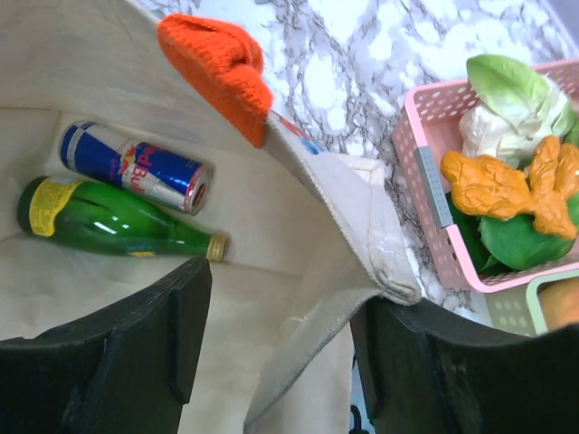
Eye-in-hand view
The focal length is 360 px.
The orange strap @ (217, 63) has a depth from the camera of 93 mm.
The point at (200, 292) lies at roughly 127 mm from the camera.
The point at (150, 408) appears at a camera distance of 82 mm.
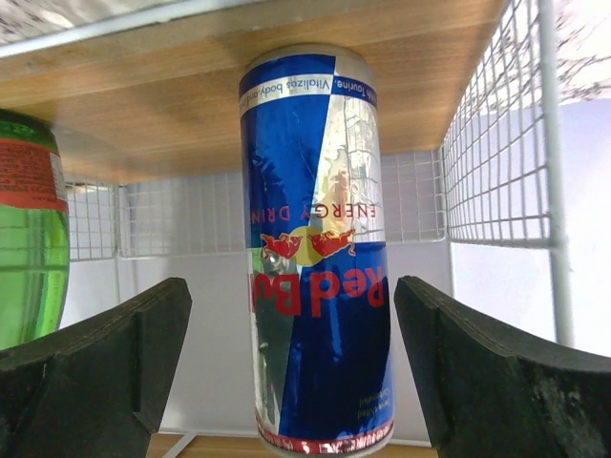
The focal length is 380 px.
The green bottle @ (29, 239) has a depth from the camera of 167 mm.
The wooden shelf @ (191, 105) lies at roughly 172 mm from the camera.
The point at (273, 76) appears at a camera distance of 125 mm.
